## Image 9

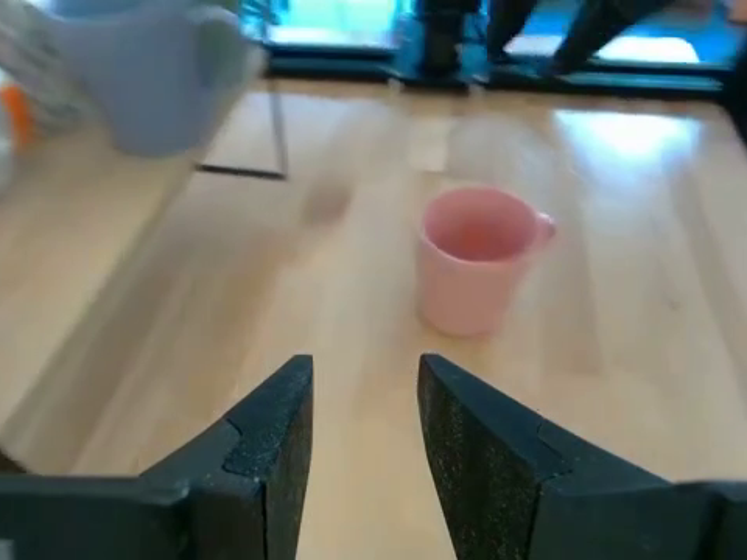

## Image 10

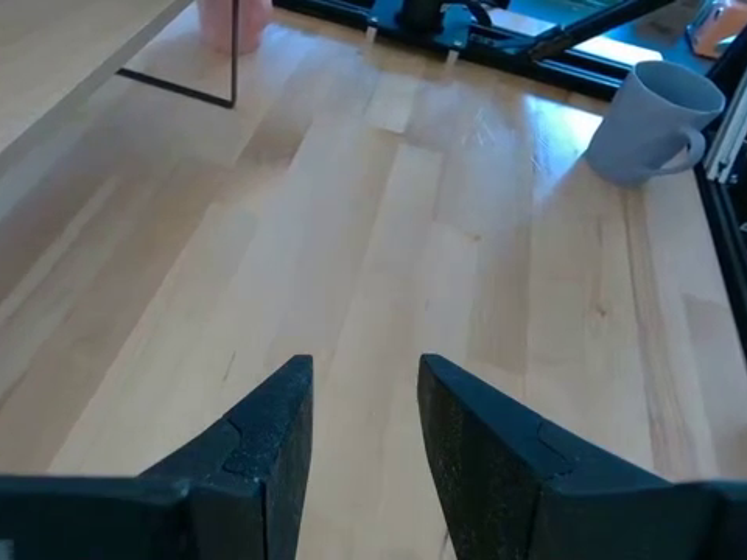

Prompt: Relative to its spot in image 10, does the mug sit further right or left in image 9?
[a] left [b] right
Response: a

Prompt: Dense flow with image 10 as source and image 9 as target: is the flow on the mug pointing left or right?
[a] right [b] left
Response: b

